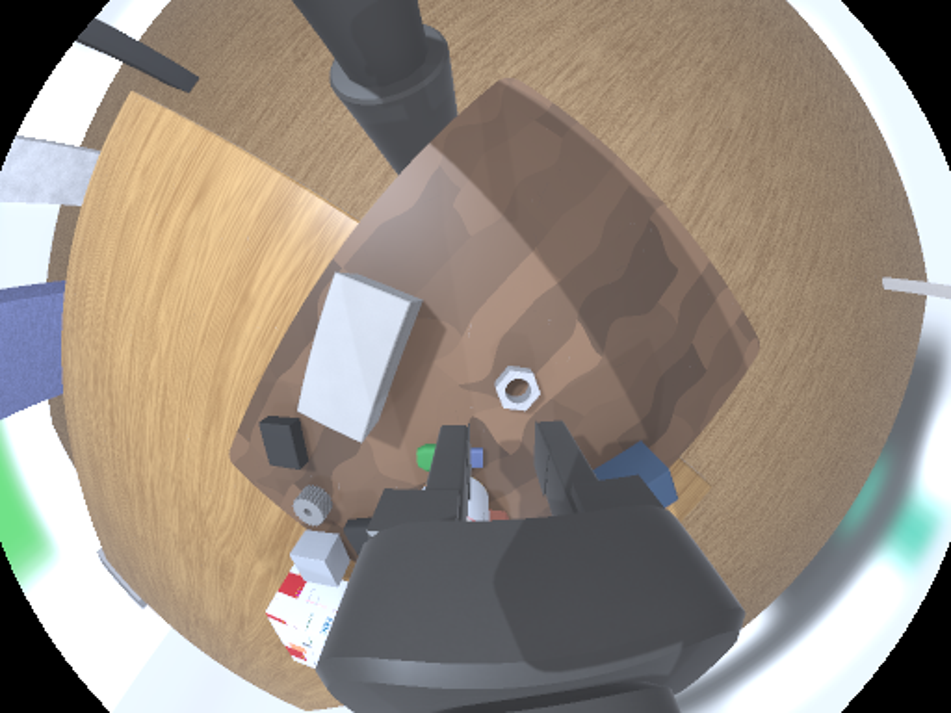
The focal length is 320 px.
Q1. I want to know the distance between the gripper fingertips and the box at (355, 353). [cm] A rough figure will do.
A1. 10 centimeters.

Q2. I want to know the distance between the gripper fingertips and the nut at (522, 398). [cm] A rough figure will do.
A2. 7 centimeters.

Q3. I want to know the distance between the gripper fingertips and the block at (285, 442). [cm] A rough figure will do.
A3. 17 centimeters.

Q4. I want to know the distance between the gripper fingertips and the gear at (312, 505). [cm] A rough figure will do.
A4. 18 centimeters.

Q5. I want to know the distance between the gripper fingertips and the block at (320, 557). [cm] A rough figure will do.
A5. 21 centimeters.

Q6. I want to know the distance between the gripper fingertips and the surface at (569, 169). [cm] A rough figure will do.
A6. 18 centimeters.

